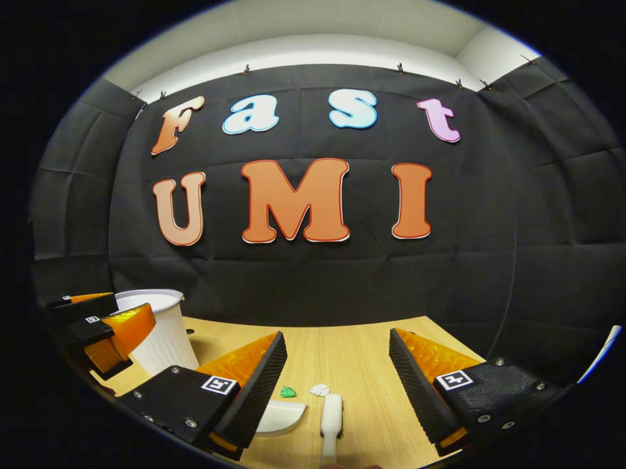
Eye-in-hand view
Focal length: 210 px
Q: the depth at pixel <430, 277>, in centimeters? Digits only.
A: 64.6
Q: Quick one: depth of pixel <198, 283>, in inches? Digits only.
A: 25.9
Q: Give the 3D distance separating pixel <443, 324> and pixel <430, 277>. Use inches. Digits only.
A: 10.5
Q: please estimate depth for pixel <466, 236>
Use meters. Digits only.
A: 0.627
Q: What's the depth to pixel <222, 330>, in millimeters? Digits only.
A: 621
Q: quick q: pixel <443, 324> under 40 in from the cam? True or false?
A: true
